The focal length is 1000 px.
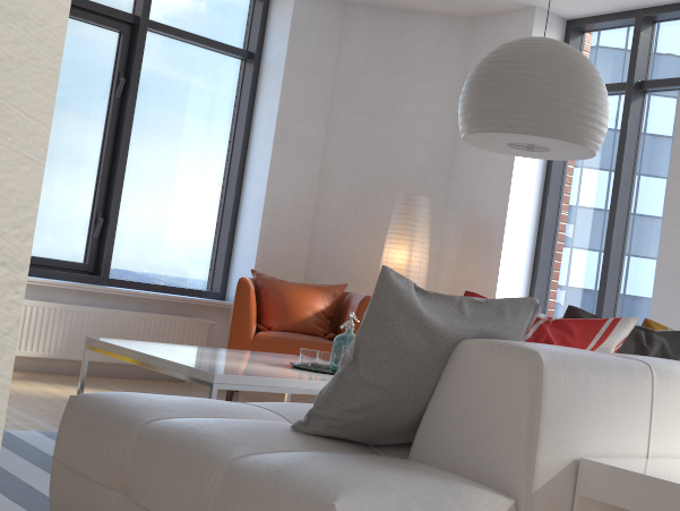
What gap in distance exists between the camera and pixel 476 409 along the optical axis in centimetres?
224

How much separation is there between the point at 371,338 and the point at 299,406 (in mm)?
760

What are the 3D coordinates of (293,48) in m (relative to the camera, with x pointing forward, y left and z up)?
(7.49, 0.34, 1.54)

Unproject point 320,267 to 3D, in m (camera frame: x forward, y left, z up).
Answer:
(7.65, 0.14, -0.10)

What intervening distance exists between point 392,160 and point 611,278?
1.92 metres

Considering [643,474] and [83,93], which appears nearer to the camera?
[643,474]

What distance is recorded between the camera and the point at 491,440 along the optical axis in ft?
7.20

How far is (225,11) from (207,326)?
2388 mm

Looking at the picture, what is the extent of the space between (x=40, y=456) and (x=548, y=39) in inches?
98.7

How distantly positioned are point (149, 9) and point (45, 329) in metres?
2.35

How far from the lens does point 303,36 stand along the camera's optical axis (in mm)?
7540

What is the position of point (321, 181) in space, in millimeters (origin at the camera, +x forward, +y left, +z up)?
(7689, 135, 561)

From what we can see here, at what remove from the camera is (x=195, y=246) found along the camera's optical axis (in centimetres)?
762

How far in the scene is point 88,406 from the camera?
8.78 ft

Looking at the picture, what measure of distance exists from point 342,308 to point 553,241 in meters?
1.64

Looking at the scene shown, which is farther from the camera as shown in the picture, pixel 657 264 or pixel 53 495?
pixel 657 264

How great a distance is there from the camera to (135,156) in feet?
23.9

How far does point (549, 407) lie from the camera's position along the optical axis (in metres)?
2.13

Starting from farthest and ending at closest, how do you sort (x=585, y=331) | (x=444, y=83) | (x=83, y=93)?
(x=444, y=83) → (x=83, y=93) → (x=585, y=331)

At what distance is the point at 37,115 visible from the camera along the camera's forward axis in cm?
33

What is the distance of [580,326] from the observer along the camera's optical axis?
8.74 ft

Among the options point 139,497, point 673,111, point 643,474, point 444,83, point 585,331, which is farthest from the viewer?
point 444,83

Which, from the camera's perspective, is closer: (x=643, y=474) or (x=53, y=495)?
(x=643, y=474)
